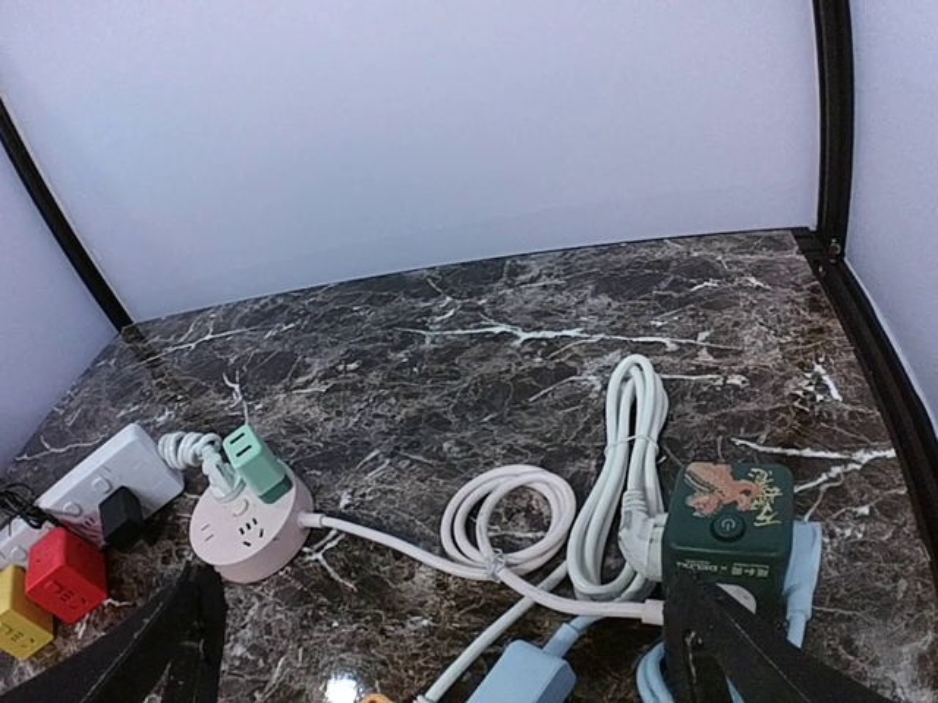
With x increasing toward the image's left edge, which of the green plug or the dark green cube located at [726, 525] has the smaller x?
The dark green cube
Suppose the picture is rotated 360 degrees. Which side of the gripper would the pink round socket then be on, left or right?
Left
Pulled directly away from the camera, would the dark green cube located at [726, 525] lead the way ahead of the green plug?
No
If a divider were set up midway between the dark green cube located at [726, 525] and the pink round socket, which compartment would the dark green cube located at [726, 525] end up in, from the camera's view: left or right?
Right
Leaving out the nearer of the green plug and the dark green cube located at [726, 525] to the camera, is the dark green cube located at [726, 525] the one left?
No
